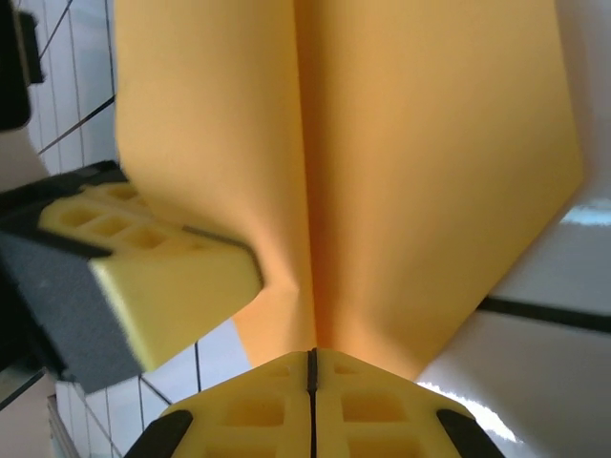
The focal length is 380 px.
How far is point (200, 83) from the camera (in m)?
0.088
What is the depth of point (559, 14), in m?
0.070
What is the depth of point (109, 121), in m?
0.272
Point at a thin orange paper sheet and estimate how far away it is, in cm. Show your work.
Pixel: (421, 118)
Edges: (139, 188), (574, 188)
Size in pixels = 574 - 139 = 435 px
True size: about 10.3 cm
Distance from the camera = focal length * true size / size in pixels = 380 * 10.3 / 435 = 9.0 cm
